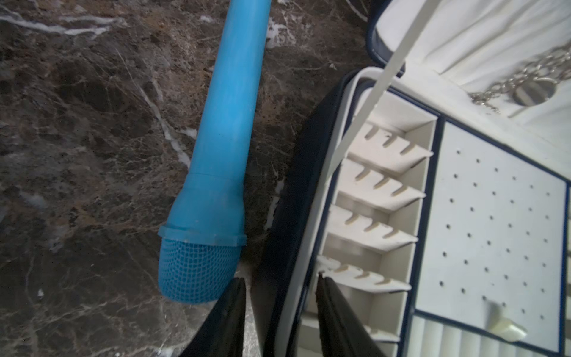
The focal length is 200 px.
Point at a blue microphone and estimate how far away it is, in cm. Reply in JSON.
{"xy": [222, 155], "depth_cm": 11.9}
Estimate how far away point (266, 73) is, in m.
0.174
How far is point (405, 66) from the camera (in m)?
0.122
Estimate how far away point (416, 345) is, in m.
0.098
